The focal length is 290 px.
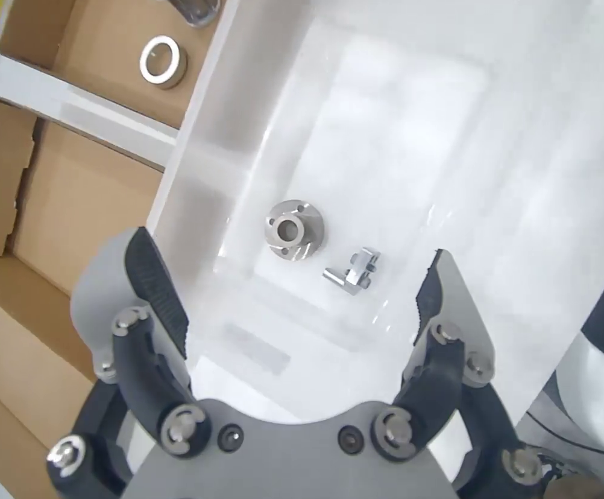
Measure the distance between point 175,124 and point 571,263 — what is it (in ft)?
1.200

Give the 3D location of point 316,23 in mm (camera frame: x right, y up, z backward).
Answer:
(13, 200, -245)

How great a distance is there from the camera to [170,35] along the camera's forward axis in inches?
10.79

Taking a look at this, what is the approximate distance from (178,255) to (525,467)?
246mm

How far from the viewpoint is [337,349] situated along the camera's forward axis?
27.0 centimetres

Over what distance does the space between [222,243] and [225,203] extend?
40 millimetres

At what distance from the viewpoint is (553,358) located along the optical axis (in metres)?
0.229

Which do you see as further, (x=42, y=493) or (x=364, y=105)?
(x=42, y=493)

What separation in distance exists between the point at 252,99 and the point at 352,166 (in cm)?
10.3

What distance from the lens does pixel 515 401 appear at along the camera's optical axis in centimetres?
23.8

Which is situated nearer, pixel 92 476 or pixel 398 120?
pixel 92 476

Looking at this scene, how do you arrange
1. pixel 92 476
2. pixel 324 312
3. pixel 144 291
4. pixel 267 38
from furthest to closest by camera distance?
pixel 324 312 → pixel 267 38 → pixel 144 291 → pixel 92 476

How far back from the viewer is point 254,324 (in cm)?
28.4

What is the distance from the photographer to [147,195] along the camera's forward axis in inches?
11.44

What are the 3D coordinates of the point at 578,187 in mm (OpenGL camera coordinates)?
(206, 46, -219)

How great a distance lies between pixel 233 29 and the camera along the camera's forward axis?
179 millimetres

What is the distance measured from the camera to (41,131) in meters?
0.314
